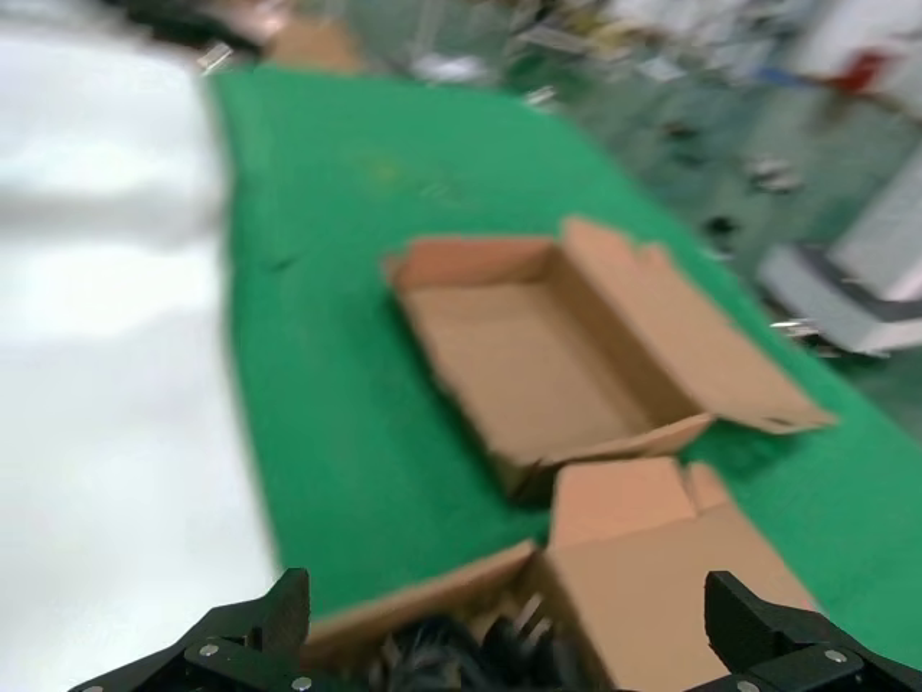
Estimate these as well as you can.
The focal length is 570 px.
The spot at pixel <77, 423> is zero millimetres above the table.
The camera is three hundred thirty-seven millimetres above the table.
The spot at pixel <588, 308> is twenty-nine millimetres above the table.
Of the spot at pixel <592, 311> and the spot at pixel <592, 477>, the spot at pixel <592, 311> is lower.
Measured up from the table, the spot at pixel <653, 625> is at thirty-nine millimetres.
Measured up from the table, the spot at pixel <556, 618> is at thirty-eight millimetres.
